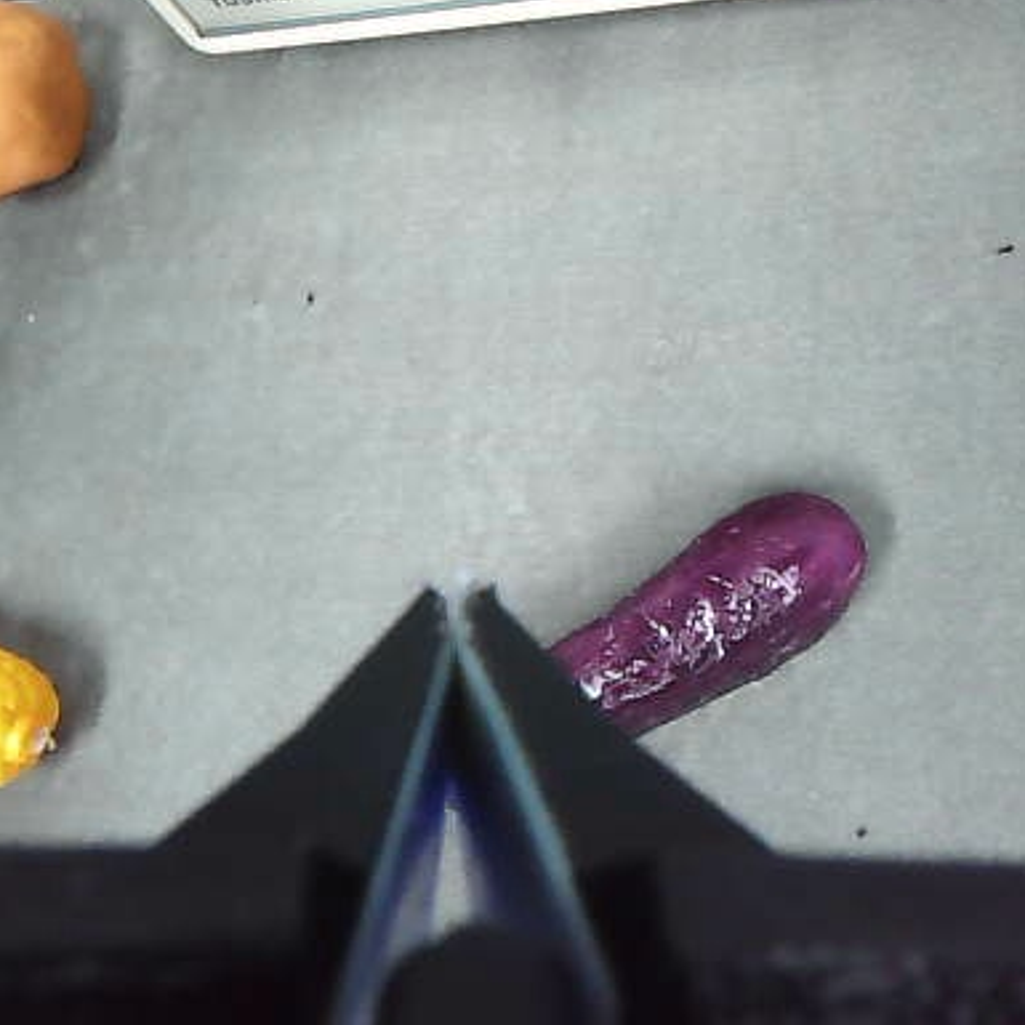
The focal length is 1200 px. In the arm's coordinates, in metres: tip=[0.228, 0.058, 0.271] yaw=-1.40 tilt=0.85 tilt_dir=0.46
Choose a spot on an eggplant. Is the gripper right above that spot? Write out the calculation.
Eggplant: pixel (768, 579)
Going straight down, the gripper lands at: (722, 815)
Gap right in the image ~ 0.022 m
Gap up in the image ~ 0.057 m
Image right, in the arm's axes = (cos(yaw), sin(yaw)) = (cos(-1.40), sin(-1.40)) = (0.170, -0.985)
Image up, in the arm's axes = (-sin(yaw), cos(yaw)) = (0.985, 0.170)
Move = gap right * image right + gap up * image up = 0.022 * (0.170, -0.985) + 0.057 * (0.985, 0.170) = (0.060, -0.012) m
Goal = tip + move = (0.228, 0.058) + (0.060, -0.012) = (0.288, 0.046) m
Distance to move = sqrt(0.060**2 + (-0.012)**2) = 0.061 m
Lined up (within 0.02 m)? 0.061 >= 0.02, so no
